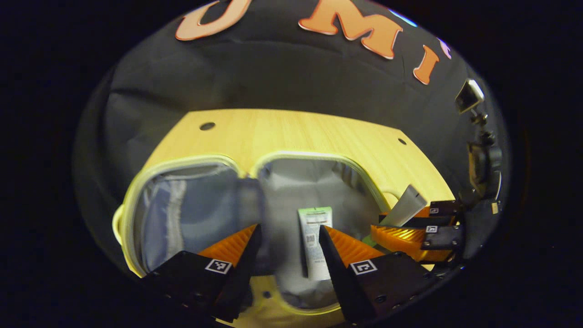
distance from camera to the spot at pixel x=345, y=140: 49.5 centimetres
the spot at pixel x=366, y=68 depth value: 44.0 centimetres
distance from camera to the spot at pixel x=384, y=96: 50.8 centimetres
